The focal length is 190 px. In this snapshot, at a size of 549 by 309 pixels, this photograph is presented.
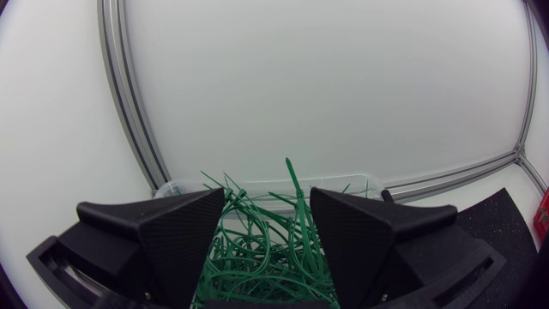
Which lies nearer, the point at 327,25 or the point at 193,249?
the point at 193,249

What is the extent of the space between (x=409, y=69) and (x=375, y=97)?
0.09 metres

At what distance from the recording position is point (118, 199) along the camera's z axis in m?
0.27

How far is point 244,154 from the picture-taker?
365 mm

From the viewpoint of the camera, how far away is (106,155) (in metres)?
0.25

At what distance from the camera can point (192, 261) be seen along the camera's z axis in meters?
0.06

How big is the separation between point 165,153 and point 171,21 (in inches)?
10.33

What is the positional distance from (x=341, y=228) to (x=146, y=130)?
1.199ft

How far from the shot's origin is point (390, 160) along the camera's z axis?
1.146 ft

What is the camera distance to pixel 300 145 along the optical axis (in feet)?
1.14

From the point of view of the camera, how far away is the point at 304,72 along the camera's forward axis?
285mm

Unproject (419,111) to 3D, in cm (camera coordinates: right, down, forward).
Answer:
(30.1, -5.6, 29.2)

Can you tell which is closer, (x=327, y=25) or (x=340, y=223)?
(x=340, y=223)

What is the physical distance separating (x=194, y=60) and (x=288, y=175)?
0.28 meters

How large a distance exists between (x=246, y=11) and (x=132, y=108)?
25.1 cm

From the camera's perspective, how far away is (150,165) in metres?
0.34

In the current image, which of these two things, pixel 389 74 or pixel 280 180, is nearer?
pixel 389 74

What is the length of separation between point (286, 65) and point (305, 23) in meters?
0.07

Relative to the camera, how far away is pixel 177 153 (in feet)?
1.23

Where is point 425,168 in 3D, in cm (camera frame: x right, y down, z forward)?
(38.5, 7.0, 35.3)

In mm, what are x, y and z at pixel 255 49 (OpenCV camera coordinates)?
(-17, -137, 272)
